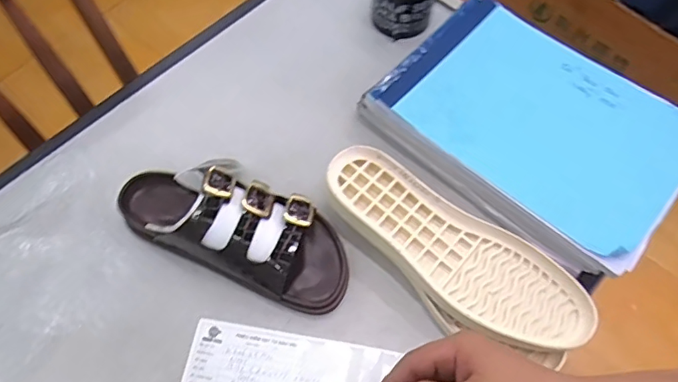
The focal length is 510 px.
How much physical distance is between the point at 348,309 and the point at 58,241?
0.31 m

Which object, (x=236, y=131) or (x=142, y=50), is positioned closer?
(x=236, y=131)

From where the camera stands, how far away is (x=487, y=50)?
59.4cm

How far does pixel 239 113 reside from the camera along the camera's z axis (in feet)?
2.08

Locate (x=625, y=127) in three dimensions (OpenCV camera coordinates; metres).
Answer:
(0.309, -0.068, 0.559)

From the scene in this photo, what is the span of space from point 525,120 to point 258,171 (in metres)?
0.31

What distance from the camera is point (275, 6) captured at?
684mm

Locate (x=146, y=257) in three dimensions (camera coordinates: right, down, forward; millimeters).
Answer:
(-199, 68, 529)

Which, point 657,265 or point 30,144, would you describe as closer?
point 30,144

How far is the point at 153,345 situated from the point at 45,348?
99 millimetres

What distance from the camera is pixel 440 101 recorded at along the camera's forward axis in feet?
1.86

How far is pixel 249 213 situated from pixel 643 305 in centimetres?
112.3

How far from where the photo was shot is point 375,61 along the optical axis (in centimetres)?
64.8

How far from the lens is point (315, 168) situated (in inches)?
23.41

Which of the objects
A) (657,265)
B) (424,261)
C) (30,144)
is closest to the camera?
(424,261)

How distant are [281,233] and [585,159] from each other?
330mm

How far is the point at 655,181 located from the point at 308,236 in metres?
0.35

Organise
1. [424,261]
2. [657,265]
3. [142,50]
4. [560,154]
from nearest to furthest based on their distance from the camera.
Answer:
[424,261], [560,154], [657,265], [142,50]

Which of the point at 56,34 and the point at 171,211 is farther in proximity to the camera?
the point at 56,34

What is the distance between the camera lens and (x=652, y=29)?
1061mm

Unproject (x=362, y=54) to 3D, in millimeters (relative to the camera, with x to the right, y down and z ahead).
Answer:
(30, -173, 656)

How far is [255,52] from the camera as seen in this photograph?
2.162ft

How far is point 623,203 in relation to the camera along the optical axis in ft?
1.69
